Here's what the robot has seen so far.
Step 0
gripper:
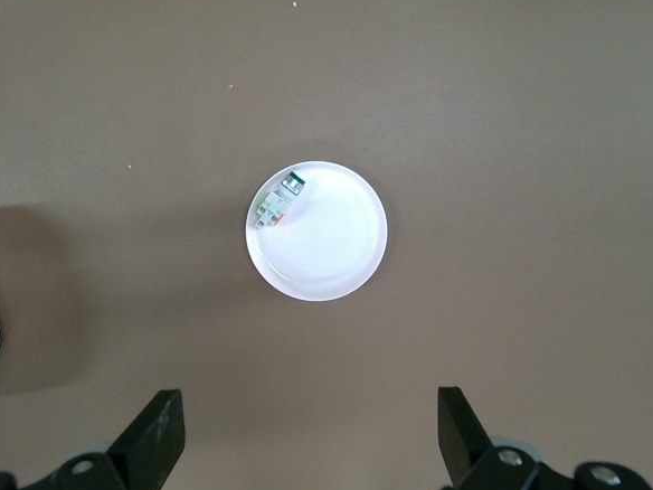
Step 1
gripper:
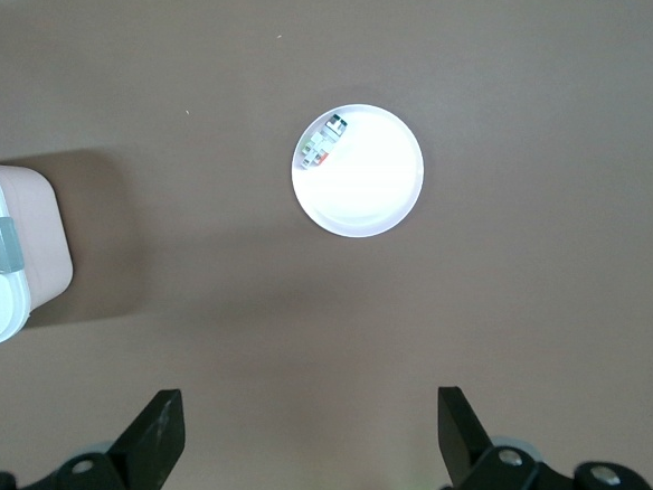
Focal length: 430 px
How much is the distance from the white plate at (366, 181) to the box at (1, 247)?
18.0 in.
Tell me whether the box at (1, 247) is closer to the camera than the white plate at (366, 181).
Yes.
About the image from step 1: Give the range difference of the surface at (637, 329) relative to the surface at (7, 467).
-4.1 in.
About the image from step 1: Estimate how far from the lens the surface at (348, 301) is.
26.0 in.
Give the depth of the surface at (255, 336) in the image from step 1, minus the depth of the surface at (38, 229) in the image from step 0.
3.9 in.
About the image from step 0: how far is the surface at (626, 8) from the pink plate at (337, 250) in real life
19.2 in.
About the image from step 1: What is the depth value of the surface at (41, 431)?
28.8 in.
